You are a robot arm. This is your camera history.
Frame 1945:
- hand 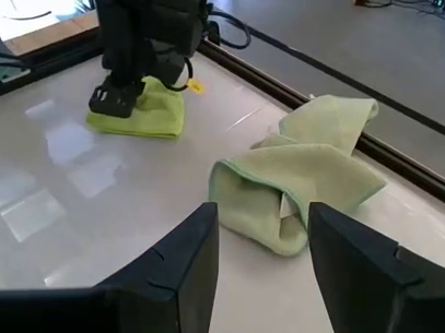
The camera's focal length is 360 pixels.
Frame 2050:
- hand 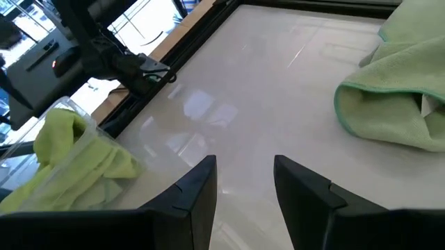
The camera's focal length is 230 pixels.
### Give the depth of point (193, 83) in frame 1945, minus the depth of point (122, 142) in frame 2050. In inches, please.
4.0 inches.

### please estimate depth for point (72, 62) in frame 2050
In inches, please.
30.6 inches.

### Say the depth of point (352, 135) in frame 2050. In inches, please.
13.0 inches.

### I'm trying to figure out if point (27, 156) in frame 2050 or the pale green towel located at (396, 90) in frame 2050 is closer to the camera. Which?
The pale green towel located at (396, 90) in frame 2050.

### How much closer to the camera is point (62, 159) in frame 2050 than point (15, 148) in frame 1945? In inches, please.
8.1 inches.

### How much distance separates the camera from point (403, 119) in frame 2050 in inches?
10.7 inches.

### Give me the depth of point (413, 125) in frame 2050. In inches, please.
10.5 inches.

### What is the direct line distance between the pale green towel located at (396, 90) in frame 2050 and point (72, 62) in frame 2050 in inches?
36.2 inches.

